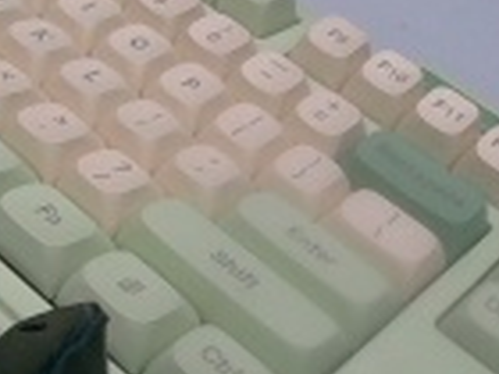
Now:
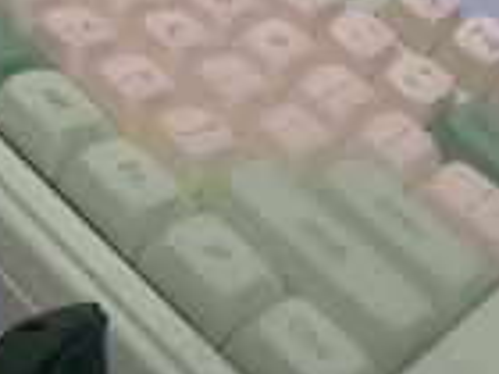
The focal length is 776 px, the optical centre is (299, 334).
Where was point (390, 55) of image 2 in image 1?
[300, 91]
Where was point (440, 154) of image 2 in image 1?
[348, 184]
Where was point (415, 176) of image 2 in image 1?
[324, 205]
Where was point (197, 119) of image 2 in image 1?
[113, 161]
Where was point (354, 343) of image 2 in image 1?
[264, 366]
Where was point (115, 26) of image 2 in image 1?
[33, 76]
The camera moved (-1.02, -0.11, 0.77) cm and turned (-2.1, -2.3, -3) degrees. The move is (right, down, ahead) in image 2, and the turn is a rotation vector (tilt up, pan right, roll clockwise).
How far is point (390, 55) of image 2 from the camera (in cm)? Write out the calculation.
Same point in image 1: (300, 91)
Lens distortion: small
With the camera's turn undone = (300, 91) rotated by (2.1, 2.3, 3) degrees = (345, 60)
Parallax in x = 345 - 390 = -45 px
Pixels from centre = 345 - 299 = 46 px
Depth = (focal length × move right - pixels from centre × move ahead) / parallax = (776 × (-1.02) - 46 × 0.77) / (-45) = (-791.52 - 35.42) / (-45) = -826.94 / (-45) = 18.4 cm
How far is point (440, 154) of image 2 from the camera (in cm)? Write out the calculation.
Same point in image 1: (348, 184)
Lens distortion: small
With the camera's turn undone = (348, 184) rotated by (2.1, 2.3, 3) degrees = (389, 157)
Parallax in x = 389 - 440 = -51 px
Pixels from centre = 389 - 299 = 90 px
Depth = (focal length × move right - pixels from centre × move ahead) / parallax = (776 × (-1.02) - 90 × 0.77) / (-51) = (-791.52 - 69.3) / (-51) = -860.82 / (-51) = 16.9 cm
